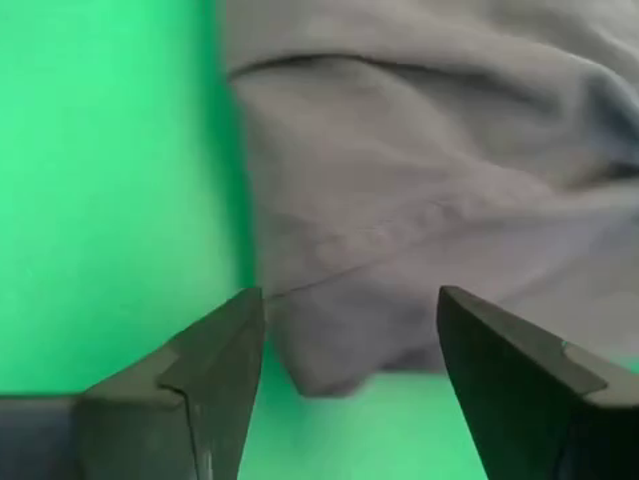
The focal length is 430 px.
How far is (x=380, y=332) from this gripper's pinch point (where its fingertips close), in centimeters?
1.6

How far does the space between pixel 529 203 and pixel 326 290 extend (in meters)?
0.066

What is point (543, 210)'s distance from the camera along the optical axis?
0.131 meters

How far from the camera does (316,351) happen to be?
118 millimetres

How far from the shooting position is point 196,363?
6.6 cm

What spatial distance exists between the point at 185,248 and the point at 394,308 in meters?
0.067

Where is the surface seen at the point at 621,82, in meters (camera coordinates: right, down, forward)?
(0.091, -0.047, 0.130)

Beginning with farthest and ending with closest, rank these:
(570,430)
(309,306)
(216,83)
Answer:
1. (216,83)
2. (309,306)
3. (570,430)

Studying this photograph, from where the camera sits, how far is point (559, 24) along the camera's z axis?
0.130 m

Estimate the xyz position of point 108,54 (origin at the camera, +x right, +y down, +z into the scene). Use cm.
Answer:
(-7.1, -6.3, 14.2)

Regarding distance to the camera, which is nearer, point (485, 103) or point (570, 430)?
point (570, 430)

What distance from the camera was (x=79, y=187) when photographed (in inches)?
5.05

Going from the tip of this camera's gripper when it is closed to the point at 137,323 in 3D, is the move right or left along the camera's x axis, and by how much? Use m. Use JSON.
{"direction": "left", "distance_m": 0.061}

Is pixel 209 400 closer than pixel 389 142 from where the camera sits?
Yes

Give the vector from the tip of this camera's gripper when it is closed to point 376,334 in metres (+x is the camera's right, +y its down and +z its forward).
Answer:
(0.008, 0.008, 0.011)

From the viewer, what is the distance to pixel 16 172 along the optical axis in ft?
0.402

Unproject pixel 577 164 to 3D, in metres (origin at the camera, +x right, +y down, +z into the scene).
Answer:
(0.082, -0.024, 0.138)

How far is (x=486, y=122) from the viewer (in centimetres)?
12.6

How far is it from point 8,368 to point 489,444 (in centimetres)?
11.9

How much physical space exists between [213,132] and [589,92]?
0.119m

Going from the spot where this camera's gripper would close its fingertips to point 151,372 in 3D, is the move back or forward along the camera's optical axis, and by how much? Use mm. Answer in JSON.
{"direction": "back", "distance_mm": 46}

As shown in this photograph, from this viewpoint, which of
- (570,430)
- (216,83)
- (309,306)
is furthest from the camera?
(216,83)

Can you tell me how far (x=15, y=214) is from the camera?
12.0 cm

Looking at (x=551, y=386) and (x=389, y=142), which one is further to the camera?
(x=389, y=142)

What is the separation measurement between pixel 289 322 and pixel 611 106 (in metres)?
0.117

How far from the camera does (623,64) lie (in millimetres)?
133

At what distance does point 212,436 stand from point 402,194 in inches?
3.03
